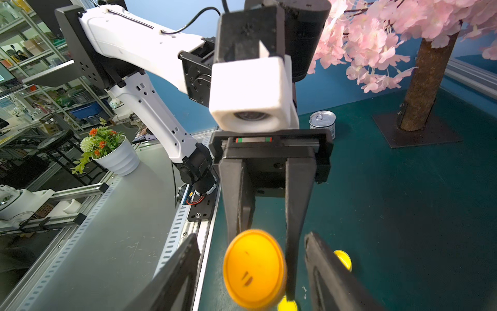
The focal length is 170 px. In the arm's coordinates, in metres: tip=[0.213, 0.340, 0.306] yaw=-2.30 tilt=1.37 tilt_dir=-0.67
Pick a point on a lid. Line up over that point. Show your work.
Lid: at (254, 266)
Spot straight below the gripper: (250, 245)
Offset right in the image ≈ 0.002 m
Offset up in the image ≈ -0.010 m
Image right, in the arm's axes = (cos(yaw), sin(yaw)) = (cos(-2.30), sin(-2.30)) = (-0.666, -0.746)
Image up, in the arm's axes = (-sin(yaw), cos(yaw)) = (0.746, -0.666)
Move = offset right · image right + offset up · image up = 0.002 · (-0.666, -0.746) + (-0.010) · (0.746, -0.666) = (-0.009, 0.005) m
Goal = tip + move = (0.213, 0.340) + (-0.009, 0.005) = (0.204, 0.345) m
Distance to move = √((-0.009)² + 0.005²) = 0.010 m
Lined up before moving (within 0.02 m)? 0.010 < 0.02, so yes
